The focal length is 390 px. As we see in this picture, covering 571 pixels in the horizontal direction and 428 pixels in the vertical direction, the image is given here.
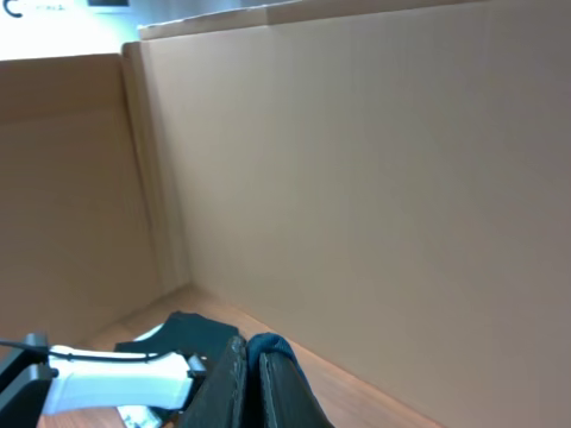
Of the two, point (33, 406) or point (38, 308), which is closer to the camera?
point (33, 406)

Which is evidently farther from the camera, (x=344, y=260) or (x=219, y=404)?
(x=344, y=260)

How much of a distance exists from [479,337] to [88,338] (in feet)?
3.23

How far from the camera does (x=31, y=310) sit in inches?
36.55

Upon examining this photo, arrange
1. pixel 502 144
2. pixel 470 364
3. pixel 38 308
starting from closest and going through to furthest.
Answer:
pixel 502 144 < pixel 470 364 < pixel 38 308

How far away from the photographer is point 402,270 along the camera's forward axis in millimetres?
701

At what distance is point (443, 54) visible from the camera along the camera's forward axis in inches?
20.59

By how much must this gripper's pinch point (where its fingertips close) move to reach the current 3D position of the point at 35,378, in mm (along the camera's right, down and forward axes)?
(-249, 134, 280)

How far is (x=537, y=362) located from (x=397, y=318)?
0.735 ft

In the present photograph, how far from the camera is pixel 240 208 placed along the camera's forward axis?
37.39 inches

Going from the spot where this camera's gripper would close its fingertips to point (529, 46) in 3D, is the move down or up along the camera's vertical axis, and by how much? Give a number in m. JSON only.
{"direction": "up", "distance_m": 0.228}

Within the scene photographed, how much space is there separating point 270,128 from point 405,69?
0.30 metres

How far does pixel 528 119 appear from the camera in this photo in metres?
0.49

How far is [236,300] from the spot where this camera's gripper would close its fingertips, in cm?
107.5

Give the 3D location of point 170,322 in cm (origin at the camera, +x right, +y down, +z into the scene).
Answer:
(-31.3, 29.6, 103.0)

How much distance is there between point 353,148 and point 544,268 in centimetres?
32.5

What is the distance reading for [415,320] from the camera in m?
0.72

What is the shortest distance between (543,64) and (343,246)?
0.43m

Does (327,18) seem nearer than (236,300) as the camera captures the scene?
Yes

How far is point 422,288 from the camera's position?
68.7 centimetres

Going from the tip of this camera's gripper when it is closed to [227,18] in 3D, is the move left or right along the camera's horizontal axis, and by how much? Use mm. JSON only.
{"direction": "left", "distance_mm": 107}

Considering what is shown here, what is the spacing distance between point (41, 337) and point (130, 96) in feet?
2.48

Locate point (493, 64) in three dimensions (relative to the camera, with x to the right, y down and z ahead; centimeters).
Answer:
(25.6, -18.5, 49.0)

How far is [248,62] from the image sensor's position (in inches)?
29.59

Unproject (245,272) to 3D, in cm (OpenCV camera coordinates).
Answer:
(-11.0, 16.0, 104.6)

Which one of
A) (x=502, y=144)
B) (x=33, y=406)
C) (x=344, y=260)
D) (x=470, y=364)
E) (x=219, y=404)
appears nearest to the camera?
(x=219, y=404)

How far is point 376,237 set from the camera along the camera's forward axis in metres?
0.71
